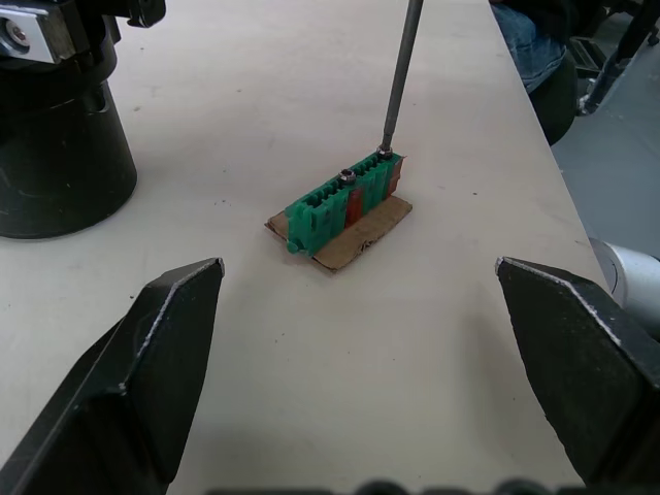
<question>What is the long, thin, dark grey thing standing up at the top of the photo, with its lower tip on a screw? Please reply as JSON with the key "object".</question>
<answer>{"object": "a thin metal rod, like a screwdriver shaft"}</answer>
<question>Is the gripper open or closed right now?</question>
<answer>It's open.</answer>
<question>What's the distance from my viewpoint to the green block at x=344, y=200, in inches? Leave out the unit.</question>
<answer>4.7</answer>
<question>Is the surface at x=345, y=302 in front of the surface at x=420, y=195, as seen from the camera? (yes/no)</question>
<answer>Yes</answer>
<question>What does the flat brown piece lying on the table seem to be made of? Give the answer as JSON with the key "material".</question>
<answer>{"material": "cardboard"}</answer>
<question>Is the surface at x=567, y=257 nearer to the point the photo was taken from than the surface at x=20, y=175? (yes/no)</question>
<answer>No</answer>
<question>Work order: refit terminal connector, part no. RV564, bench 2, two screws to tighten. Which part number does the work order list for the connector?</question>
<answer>RV564</answer>
